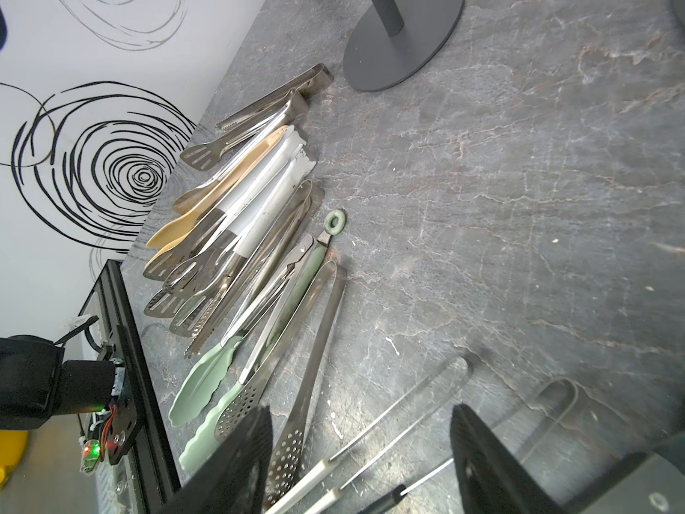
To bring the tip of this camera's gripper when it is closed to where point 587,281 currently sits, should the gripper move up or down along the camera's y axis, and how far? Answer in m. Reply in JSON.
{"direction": "up", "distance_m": 0.038}

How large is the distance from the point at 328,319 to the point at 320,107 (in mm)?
248

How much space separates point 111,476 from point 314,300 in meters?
0.37

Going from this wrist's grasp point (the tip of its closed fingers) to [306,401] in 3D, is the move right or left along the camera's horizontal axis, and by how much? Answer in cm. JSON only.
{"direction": "left", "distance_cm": 3.5}

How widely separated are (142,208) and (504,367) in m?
0.73

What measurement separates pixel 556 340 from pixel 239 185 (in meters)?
0.35

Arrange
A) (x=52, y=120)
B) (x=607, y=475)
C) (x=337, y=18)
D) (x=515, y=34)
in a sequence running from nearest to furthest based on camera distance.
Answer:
(x=607, y=475)
(x=515, y=34)
(x=337, y=18)
(x=52, y=120)

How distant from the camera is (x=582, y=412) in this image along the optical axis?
0.456 feet

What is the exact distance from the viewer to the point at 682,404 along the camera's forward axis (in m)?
0.12

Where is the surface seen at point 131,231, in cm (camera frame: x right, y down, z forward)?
(-45.6, -5.2, 65.4)

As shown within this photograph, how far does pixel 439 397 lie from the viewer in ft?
0.59

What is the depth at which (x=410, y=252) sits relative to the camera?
0.732ft

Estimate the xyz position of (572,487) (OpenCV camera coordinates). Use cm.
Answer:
(11.3, 10.5, 13.4)

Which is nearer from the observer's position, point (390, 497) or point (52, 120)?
point (390, 497)

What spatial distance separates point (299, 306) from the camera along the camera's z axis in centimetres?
25.5

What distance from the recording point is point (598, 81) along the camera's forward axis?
17.4 centimetres

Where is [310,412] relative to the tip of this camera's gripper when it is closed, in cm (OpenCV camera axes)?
(-3.2, 6.8, 14.2)

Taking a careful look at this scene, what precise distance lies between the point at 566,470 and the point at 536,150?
175 mm

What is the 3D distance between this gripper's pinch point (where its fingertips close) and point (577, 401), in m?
0.12

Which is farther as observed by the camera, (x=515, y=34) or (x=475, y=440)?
(x=515, y=34)

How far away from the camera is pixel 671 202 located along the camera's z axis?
0.14m

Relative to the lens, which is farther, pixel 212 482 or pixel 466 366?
pixel 466 366

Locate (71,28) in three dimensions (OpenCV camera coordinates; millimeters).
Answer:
(-435, -344, 488)

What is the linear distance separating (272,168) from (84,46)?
0.45 meters

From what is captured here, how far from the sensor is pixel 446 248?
0.677 ft

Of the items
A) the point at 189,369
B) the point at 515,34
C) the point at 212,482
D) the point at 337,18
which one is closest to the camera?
the point at 212,482

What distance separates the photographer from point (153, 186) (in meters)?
0.64
